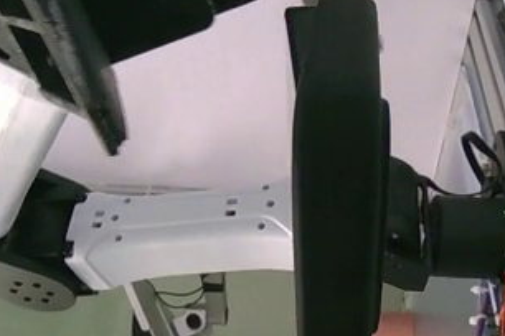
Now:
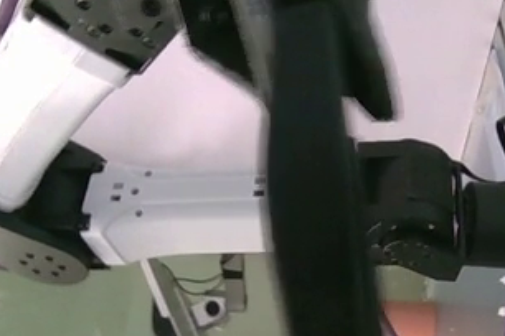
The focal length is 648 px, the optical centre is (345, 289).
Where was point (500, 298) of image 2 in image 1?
[471, 308]
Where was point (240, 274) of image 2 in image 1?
[220, 287]
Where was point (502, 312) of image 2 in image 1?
[473, 321]
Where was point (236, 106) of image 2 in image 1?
[214, 122]
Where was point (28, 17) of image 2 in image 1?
moved
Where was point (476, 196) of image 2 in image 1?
[441, 209]
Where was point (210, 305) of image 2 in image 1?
[191, 318]
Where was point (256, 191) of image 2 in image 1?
[229, 212]
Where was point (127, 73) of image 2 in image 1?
moved
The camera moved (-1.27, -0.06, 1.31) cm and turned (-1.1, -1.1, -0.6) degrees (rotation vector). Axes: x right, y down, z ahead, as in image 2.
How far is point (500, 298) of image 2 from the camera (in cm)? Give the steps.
Same point in image 1: (471, 308)
Lens distortion: small
With the camera's turn undone = (471, 308) rotated by (1.1, 1.1, 0.6) degrees = (484, 297)
Disparity in x = 484 − 500 = -16 px
Pixels from centre = 484 − 345 = 139 px
Depth = (focal length × move right − pixels from centre × move ahead) ÷ disparity = (648 × (-1.27) − 139 × 1.31) ÷ (-16) = (-822.96 − 182.09) ÷ (-16) = -1005.05 ÷ (-16) = 62.8 cm
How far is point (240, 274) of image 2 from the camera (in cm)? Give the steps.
Same point in image 1: (220, 287)
Lens distortion: small
With the camera's turn undone = (220, 287) rotated by (1.1, 1.1, 0.6) degrees = (233, 273)
Disparity in x = 233 − 240 = -7 px, too small to triangulate
Estimated depth ≈ 97.5 cm
